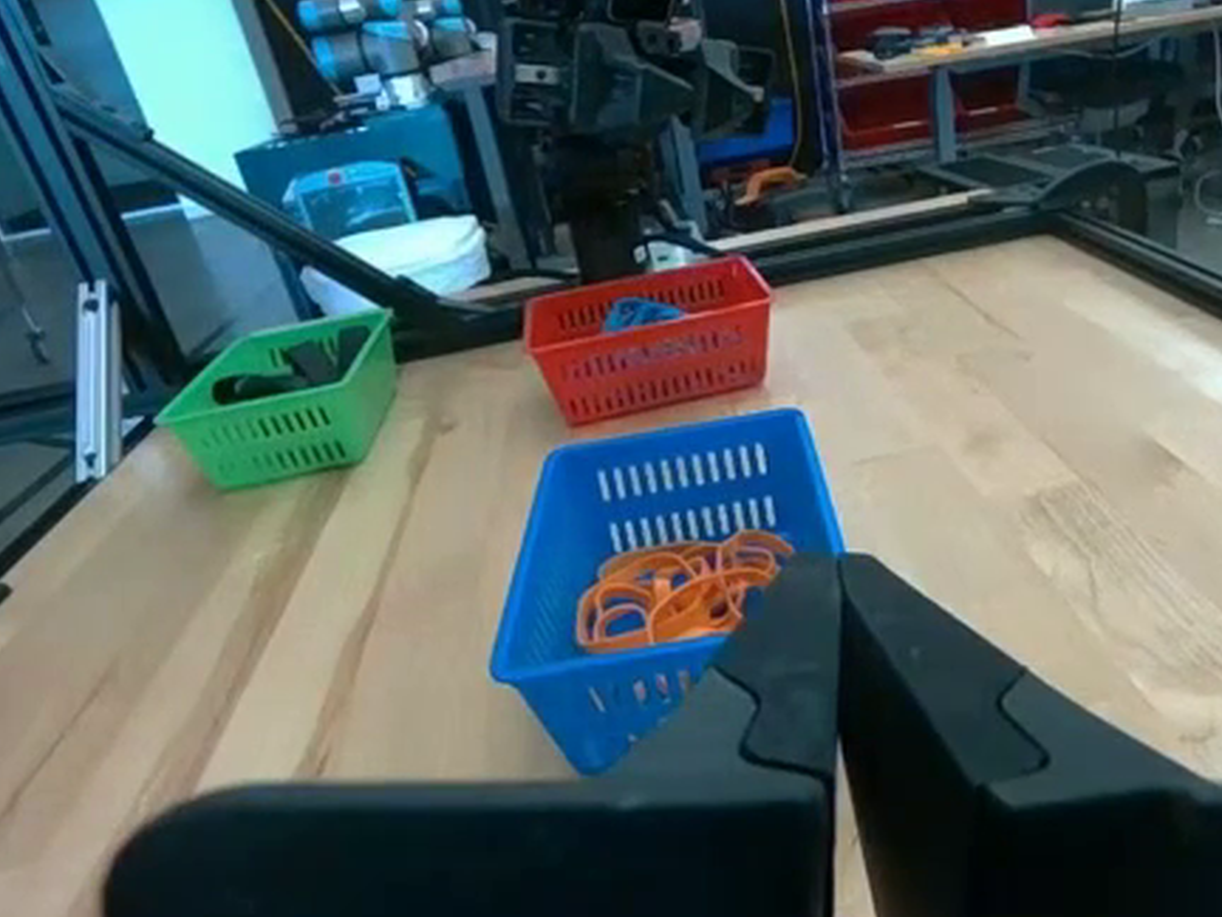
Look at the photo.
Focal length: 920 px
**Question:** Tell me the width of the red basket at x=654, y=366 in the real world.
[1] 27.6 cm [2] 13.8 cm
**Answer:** 2

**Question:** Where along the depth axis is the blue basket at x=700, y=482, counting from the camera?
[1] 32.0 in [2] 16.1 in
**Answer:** 2

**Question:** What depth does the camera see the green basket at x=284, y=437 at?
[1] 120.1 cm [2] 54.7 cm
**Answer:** 2

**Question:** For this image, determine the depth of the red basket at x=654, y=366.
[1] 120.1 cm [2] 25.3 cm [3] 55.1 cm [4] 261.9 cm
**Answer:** 3

